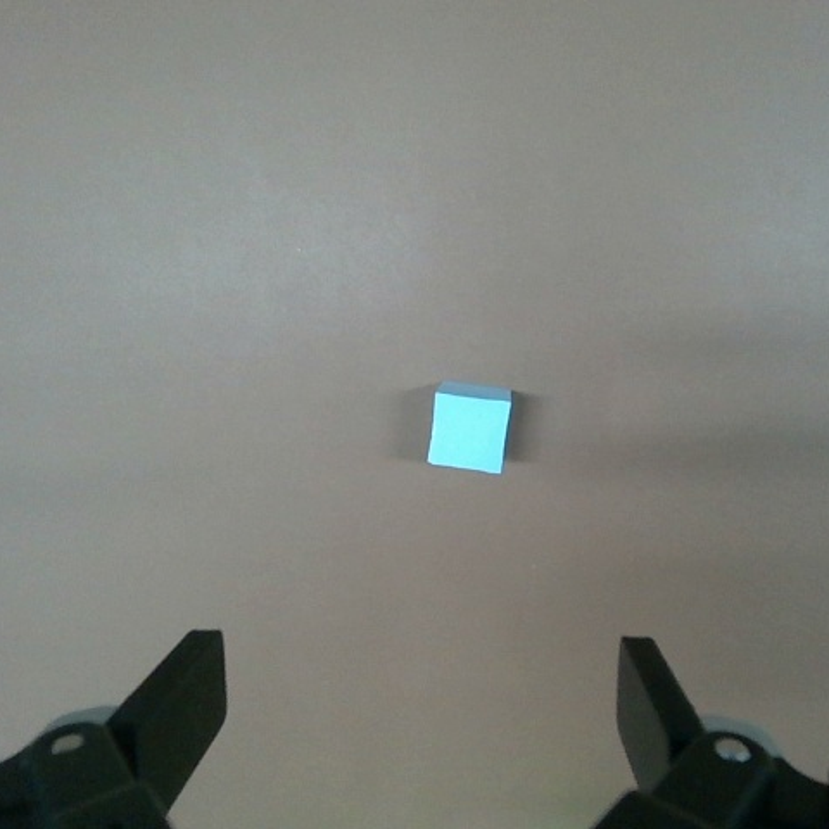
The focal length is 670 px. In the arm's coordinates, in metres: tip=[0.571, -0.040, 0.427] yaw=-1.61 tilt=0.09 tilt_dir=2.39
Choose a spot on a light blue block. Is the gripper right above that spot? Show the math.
Light blue block: pixel (468, 413)
Where the gripper would land: (478, 430)
Gap right in the picture ≈ -0.008 m
Gap up in the picture ≈ 0.014 m
Picture right, in the arm's axes = (cos(yaw), sin(yaw)) = (cos(-1.61), sin(-1.61)) = (-0.039, -0.999)
Picture up, in the arm's axes = (-sin(yaw), cos(yaw)) = (0.999, -0.039)
Move = gap right × picture right + gap up × picture up = -0.008 × (-0.039, -0.999) + 0.014 × (0.999, -0.039) = (0.014, 0.007) m
Goal = tip + move = (0.571, -0.040) + (0.014, 0.007) = (0.585, -0.033) m
Distance to move = √(0.014² + 0.007²) = 0.016 m
Lined up (within 0.02 m)? 0.016 < 0.02, so yes
